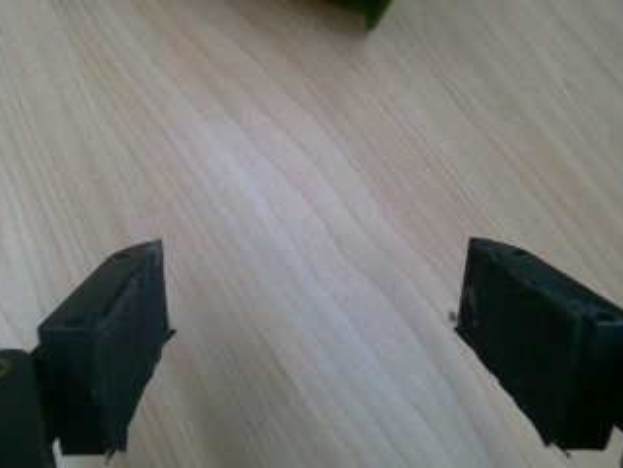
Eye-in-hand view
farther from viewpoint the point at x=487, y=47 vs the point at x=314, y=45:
point at x=487, y=47
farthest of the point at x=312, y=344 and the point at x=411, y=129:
point at x=411, y=129
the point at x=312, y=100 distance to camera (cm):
20
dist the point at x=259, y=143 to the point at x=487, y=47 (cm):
16
